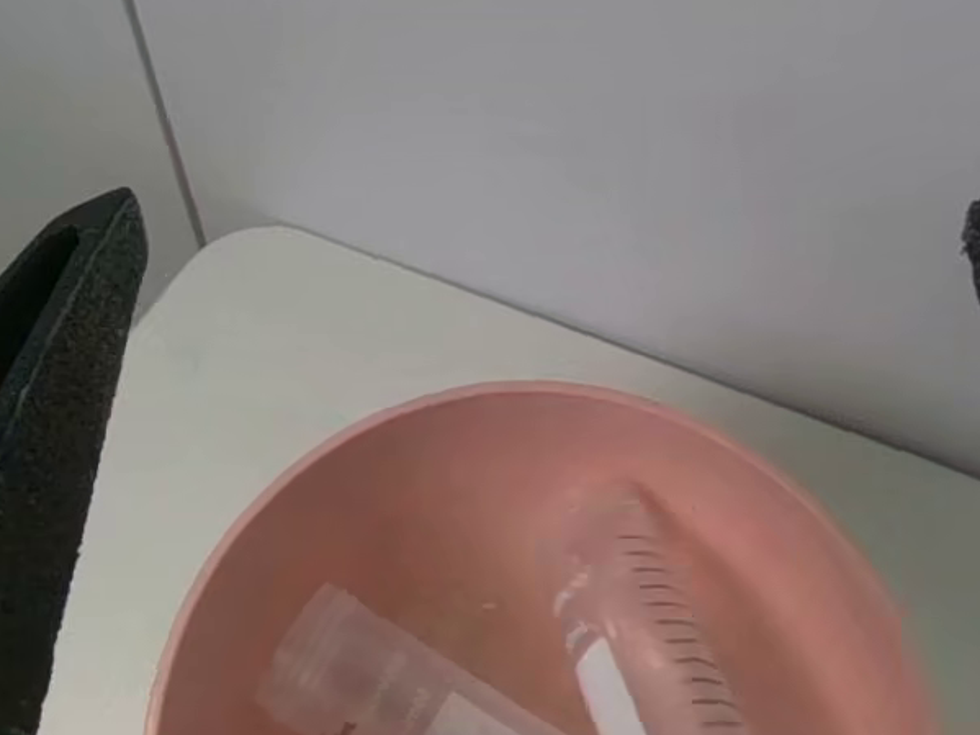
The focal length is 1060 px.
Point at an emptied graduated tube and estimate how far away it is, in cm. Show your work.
Pixel: (660, 699)
Edge pixels: (586, 700), (708, 647)
Apparent size = sqrt((708 - 586)^2 + (700 - 647)^2) = 133 px
Physical size: about 3.3 cm
Distance = focal length * physical size / apparent size = 1060 * 3.3 / 133 = 26.3 cm
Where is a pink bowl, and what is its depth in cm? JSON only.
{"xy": [413, 514], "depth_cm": 26.0}
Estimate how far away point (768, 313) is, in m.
0.309
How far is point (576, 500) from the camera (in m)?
0.266
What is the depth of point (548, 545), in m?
0.271
